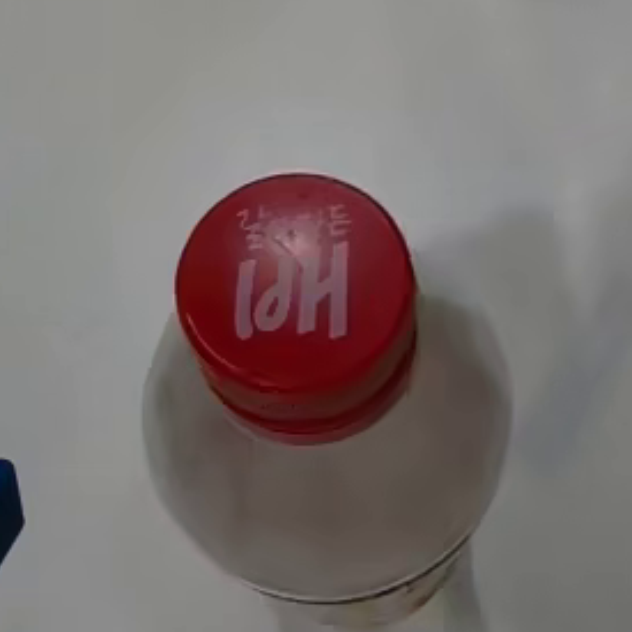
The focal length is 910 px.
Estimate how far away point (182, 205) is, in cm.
35.4
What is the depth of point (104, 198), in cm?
35.6
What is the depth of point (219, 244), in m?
0.114
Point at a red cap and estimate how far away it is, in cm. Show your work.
Location: (290, 304)
Endpoints: (295, 173), (295, 437)
Size in pixels = 437 − 173 = 264 px
Actual size ≈ 3.5 cm
Distance from the camera = focal length × actual size / size in pixels = 910 × 3.5 / 264 = 12.1 cm
